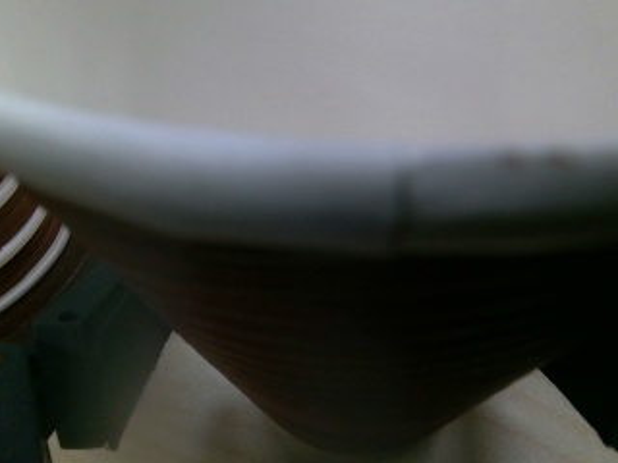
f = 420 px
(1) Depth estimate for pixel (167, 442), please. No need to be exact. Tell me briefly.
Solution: From where the picture was taken, pixel (167, 442) is about 0.11 m away.
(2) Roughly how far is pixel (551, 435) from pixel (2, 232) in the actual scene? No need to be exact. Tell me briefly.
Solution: As the crow flies, pixel (551, 435) to pixel (2, 232) is 0.16 m.
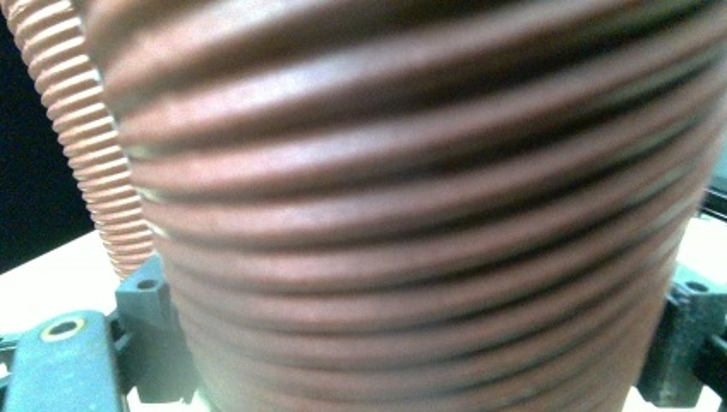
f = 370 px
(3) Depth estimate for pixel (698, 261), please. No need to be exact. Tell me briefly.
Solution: From where the picture was taken, pixel (698, 261) is about 0.30 m away.
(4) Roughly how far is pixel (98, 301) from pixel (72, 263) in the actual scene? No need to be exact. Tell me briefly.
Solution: As the crow flies, pixel (98, 301) to pixel (72, 263) is 0.09 m.
